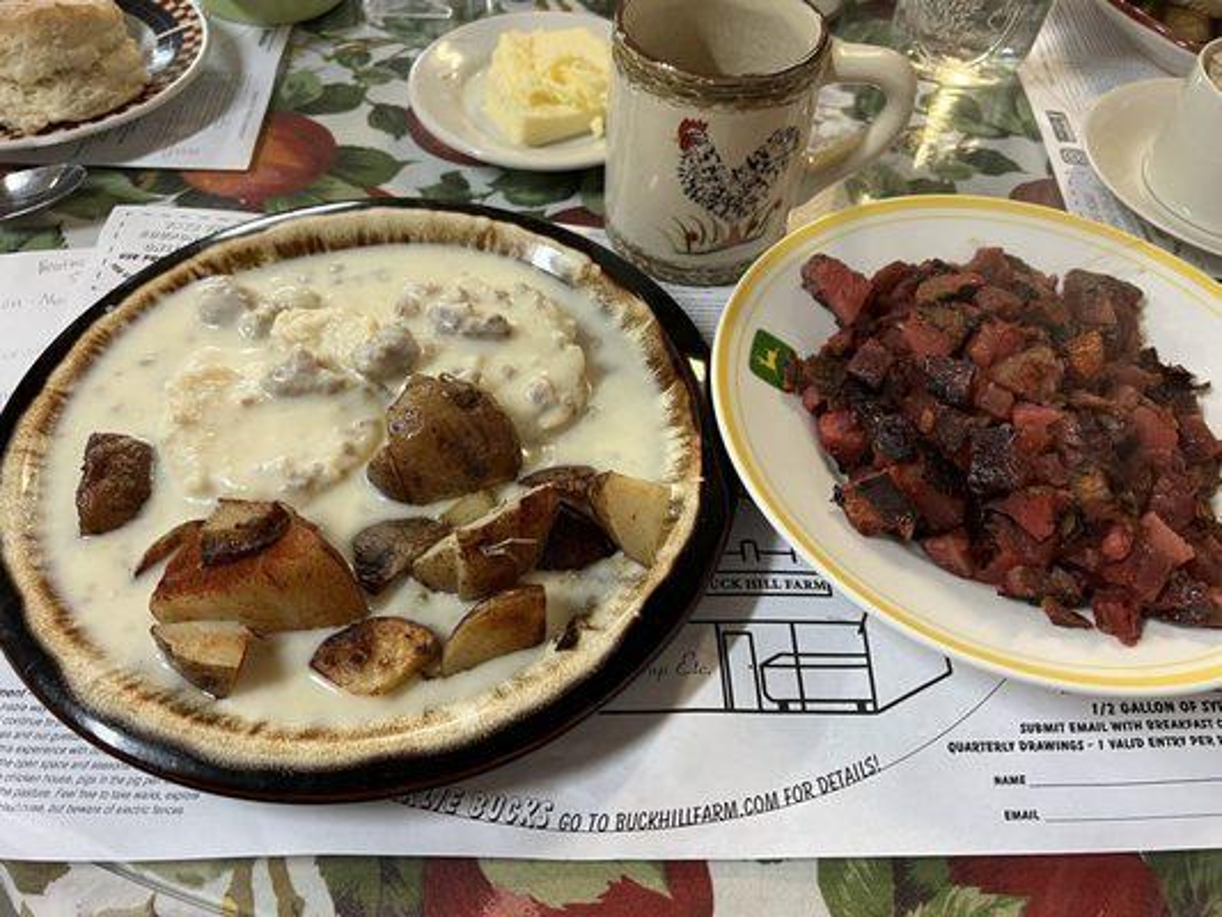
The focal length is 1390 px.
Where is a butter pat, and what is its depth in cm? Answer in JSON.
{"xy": [549, 85], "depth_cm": 57.6}
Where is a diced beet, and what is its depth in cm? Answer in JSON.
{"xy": [1149, 560], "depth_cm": 40.7}
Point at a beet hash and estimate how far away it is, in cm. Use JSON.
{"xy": [1021, 436], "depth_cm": 42.4}
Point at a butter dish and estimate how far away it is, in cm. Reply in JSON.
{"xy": [468, 90], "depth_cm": 60.9}
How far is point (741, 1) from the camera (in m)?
0.500
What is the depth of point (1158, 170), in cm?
56.7
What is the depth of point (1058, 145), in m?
0.624
